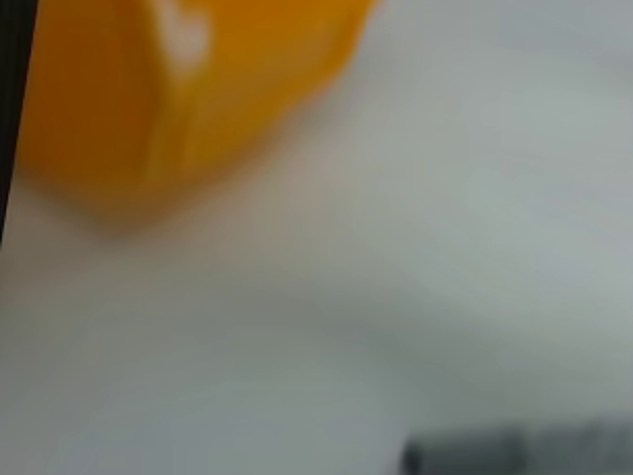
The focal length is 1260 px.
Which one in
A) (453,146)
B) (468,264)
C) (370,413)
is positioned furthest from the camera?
(453,146)

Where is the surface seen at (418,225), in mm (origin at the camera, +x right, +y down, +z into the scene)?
(41, -5, 520)

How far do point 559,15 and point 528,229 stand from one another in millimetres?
265

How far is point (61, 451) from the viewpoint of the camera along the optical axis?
1.152 ft

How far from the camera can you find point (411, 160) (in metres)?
0.563

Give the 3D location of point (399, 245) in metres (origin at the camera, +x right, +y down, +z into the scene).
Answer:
(0.033, 0.003, 0.503)

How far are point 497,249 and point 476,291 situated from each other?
34mm

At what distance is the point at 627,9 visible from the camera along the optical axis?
2.629 feet

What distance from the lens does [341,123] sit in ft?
1.888

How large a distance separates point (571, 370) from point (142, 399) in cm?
16.7

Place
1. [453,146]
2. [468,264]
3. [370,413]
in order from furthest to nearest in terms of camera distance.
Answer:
[453,146], [468,264], [370,413]

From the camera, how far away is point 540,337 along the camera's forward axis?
47.8 cm

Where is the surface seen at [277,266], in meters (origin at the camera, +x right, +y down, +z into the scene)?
(-0.015, 0.011, 0.467)

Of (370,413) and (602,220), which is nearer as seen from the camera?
(370,413)

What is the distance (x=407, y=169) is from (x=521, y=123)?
93 millimetres

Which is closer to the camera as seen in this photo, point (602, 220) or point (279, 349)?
point (279, 349)

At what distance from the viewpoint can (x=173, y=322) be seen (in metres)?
0.422

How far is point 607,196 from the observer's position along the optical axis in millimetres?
585

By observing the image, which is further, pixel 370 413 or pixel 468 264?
pixel 468 264

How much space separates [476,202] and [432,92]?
97 millimetres

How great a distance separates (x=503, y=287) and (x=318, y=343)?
0.096m

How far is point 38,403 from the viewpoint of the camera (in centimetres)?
36.6

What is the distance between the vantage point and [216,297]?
1.444 feet
